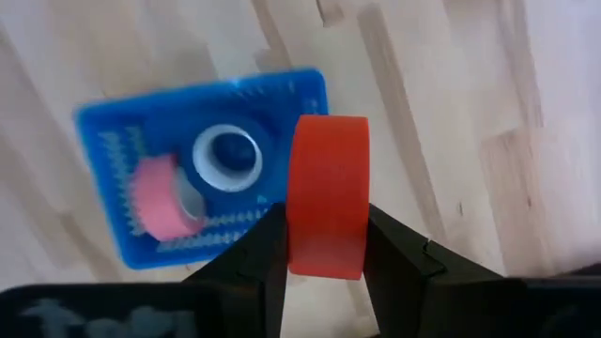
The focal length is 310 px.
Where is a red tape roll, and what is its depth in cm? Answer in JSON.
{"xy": [329, 179], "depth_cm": 8.9}
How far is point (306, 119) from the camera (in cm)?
10.3
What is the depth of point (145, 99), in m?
0.197
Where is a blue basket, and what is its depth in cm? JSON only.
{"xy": [280, 95], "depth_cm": 22.7}
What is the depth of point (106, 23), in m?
0.228
